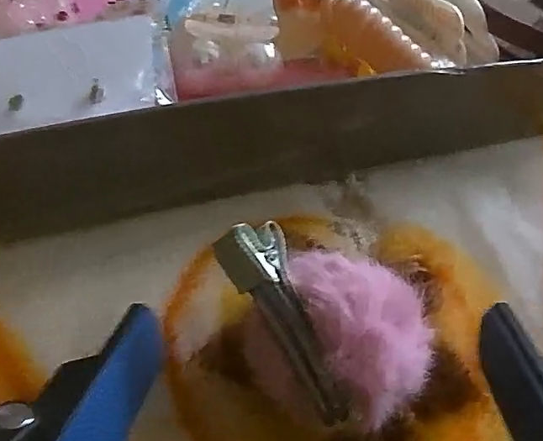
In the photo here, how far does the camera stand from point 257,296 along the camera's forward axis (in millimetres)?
106

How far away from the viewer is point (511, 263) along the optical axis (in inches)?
5.73

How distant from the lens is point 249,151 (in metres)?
0.15

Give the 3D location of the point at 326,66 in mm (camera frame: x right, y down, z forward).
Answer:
(20, -57, 187)

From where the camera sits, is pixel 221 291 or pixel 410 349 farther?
pixel 221 291

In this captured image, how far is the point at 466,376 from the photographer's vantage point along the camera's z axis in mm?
123

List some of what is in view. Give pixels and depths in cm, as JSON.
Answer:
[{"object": "dark cardboard box", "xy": [232, 170], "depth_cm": 15.0}, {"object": "pink pom-pom hair clip", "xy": [368, 347], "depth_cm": 9.4}, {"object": "earring card", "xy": [55, 86], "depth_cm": 14.2}]

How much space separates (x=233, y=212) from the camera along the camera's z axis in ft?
0.50

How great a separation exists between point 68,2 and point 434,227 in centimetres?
15.8

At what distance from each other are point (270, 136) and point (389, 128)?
0.130 ft

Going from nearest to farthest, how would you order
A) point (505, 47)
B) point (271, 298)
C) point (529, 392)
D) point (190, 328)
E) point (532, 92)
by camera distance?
point (529, 392), point (271, 298), point (190, 328), point (532, 92), point (505, 47)

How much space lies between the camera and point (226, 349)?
12.3 centimetres

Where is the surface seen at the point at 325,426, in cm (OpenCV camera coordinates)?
(1.1, 4.3, 10.1)

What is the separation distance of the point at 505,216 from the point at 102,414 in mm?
134

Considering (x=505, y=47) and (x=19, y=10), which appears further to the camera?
(x=505, y=47)

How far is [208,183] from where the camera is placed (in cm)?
15.1

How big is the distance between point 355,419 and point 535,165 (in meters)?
0.13

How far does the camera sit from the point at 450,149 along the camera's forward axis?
0.574ft
